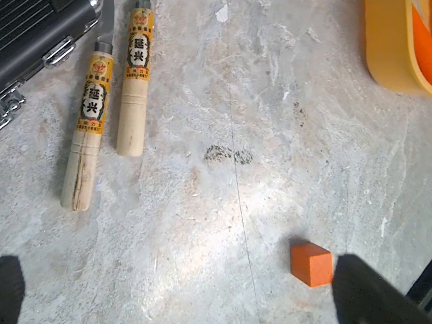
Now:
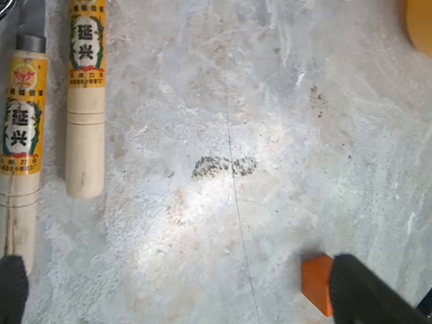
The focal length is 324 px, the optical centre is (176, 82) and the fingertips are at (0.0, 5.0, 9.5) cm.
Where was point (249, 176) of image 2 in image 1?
[247, 165]
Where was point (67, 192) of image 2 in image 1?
[117, 153]
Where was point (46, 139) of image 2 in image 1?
[106, 114]
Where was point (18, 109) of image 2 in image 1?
[93, 88]
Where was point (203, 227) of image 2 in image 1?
[211, 200]
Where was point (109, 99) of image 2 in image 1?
[149, 94]
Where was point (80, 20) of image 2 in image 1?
[136, 36]
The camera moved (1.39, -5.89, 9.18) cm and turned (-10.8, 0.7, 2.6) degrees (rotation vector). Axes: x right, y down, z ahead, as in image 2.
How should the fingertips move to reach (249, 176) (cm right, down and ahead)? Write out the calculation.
In image 1: (247, 165)
Lens distortion: small
With the camera's turn undone = (247, 165) rotated by (10.8, -0.7, -2.6) degrees = (243, 99)
Shift in y = 99 − 176 = -77 px
Pixels from centre = 99 − 82 = 17 px
Depth = (focal length × move down − pixels from centre × move ahead) ÷ shift = (324 × (-5.89) − 17 × 9.18) ÷ (-77) = (-1908.36 − 156.06) ÷ (-77) = -2064.42 ÷ (-77) = 26.8 cm
Right of the camera ≈ 6.0 cm
Down from the camera ≈ 7.3 cm
Offset = (right, down, depth) − fingertips = (6.0, 7.3, 26.8) − (0.0, 5.0, 9.5) = (6.0, 2.3, 17.3) cm
Between the fingers? no
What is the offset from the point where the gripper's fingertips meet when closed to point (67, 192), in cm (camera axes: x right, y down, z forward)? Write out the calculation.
In image 1: (117, 153)
Lens distortion: small
With the camera's turn undone = (117, 153) rotated by (10.8, -0.7, -2.6) degrees = (116, 94)
Shift in y = 94 − 192 = -98 px
Pixels from centre = 94 − 82 = 12 px
Depth = (focal length × move down − pixels from centre × move ahead) ÷ shift = (324 × (-5.89) − 12 × 9.18) ÷ (-98) = (-1908.36 − 110.16) ÷ (-98) = -2018.52 ÷ (-98) = 20.6 cm
Right of the camera ≈ -7.0 cm
Down from the camera ≈ 6.5 cm
Offset = (right, down, depth) − fingertips = (-7.0, 6.5, 20.6) − (0.0, 5.0, 9.5) = (-7.0, 1.5, 11.1) cm
Between the fingers? no
